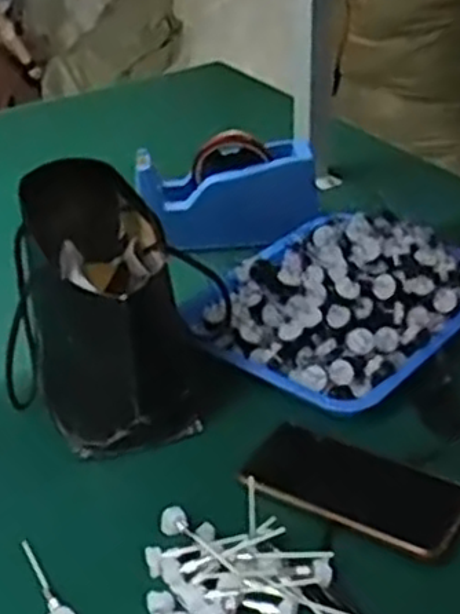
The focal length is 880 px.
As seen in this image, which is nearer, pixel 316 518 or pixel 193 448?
pixel 316 518

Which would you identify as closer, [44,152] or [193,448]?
[193,448]

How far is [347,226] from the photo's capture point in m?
0.809

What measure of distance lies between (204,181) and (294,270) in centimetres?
20.8

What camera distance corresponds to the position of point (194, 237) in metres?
0.973

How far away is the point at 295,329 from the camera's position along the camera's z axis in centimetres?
75.7

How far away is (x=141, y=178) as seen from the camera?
949 mm

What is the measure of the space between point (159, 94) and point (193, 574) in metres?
0.905

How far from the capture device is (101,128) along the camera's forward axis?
1290 millimetres

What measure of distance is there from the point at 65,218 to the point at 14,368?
0.465 ft

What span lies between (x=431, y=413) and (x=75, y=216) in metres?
0.353

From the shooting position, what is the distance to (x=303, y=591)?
564mm

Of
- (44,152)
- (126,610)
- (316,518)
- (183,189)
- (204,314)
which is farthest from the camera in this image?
(44,152)

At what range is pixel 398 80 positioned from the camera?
108.46 inches

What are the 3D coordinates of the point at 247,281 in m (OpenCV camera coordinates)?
(0.016, -0.023, 0.814)

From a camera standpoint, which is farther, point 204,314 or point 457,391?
point 204,314

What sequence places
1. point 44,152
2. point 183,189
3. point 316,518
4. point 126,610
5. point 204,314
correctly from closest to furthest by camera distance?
point 126,610, point 316,518, point 204,314, point 183,189, point 44,152

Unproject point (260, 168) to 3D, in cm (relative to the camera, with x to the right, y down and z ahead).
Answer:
(3.4, -14.8, 94.9)

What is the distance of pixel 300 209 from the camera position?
37.85 inches

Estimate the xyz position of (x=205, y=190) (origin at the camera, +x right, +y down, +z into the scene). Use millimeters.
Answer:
(-26, -125, 956)

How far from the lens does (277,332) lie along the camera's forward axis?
0.766 metres

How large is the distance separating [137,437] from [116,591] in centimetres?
14.5

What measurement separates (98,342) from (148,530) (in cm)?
14.0
